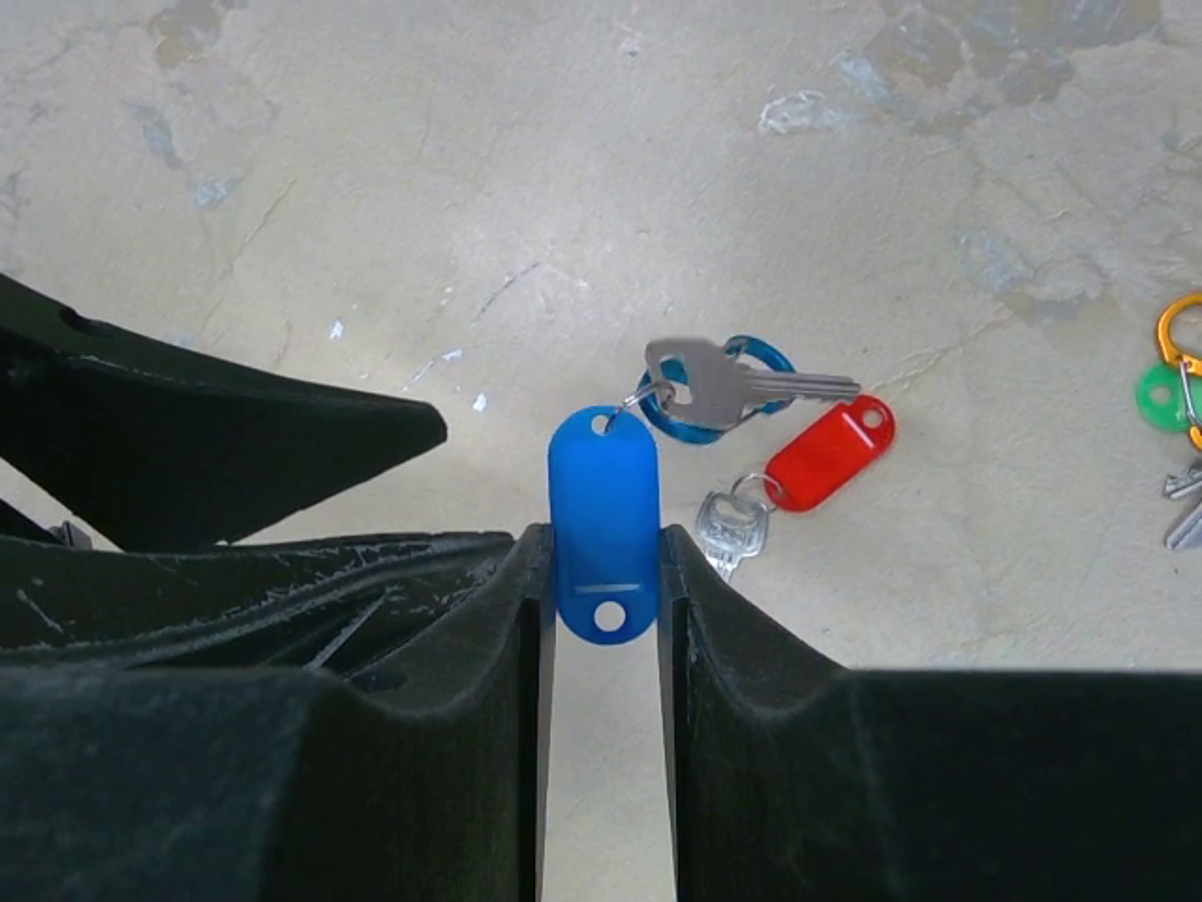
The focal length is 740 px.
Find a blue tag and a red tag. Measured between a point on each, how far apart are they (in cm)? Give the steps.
Blue tag: pixel (603, 470), depth: about 14.5 cm
Red tag: pixel (849, 436), depth: about 24.4 cm
Difference in the image plane: about 8.1 cm
Depth difference = 24.4 - 14.5 = 9.9 cm
Distance = sqrt(difference in the image plane^2 + depth difference^2) = sqrt(8.1^2 + 9.9^2) = 12.8 cm
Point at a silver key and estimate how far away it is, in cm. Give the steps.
Location: (733, 525)
Edges: (698, 529), (763, 546)
Apparent size = sqrt((763 - 698)^2 + (546 - 529)^2) = 67 px
Physical size: about 2.4 cm
Distance = focal length * physical size / apparent size = 740 * 2.4 / 67 = 26.5 cm
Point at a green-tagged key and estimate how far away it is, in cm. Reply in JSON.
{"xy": [1157, 393], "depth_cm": 22.0}
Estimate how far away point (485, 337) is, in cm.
28.3
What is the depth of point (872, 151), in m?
0.238
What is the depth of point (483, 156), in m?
0.277
